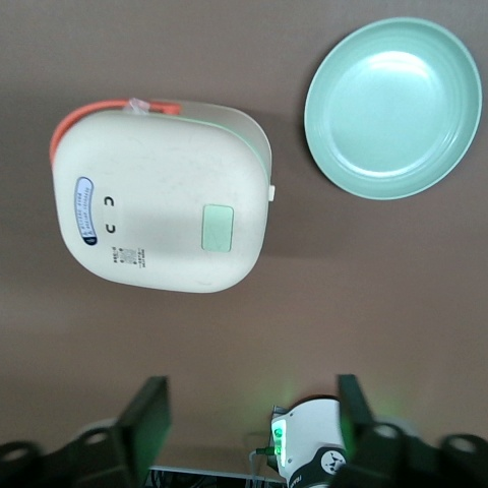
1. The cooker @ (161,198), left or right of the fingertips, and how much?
From here, 3.6 inches left.
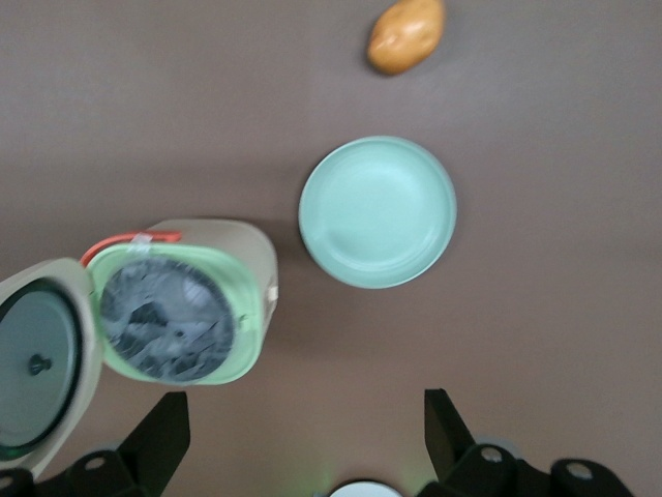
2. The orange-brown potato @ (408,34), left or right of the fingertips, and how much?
From here, 3.4 inches right.
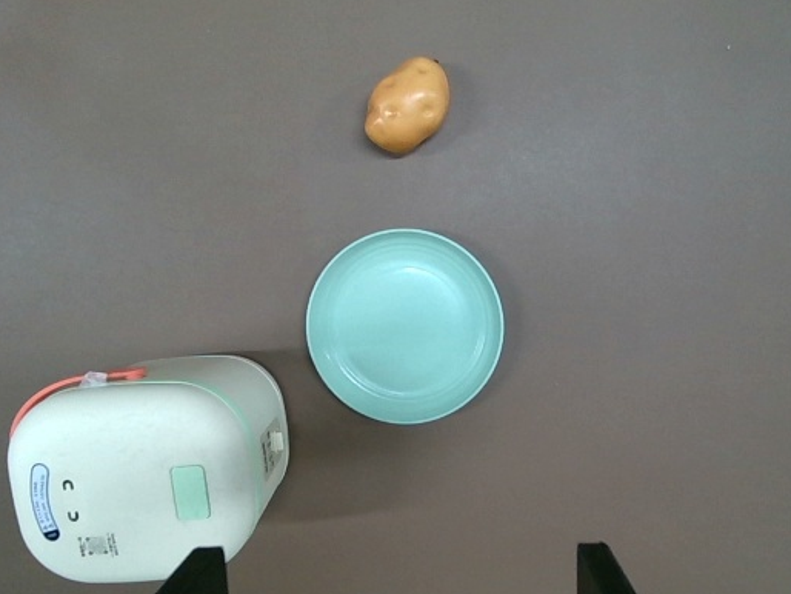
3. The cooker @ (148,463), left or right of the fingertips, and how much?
From here, 8.7 inches left.
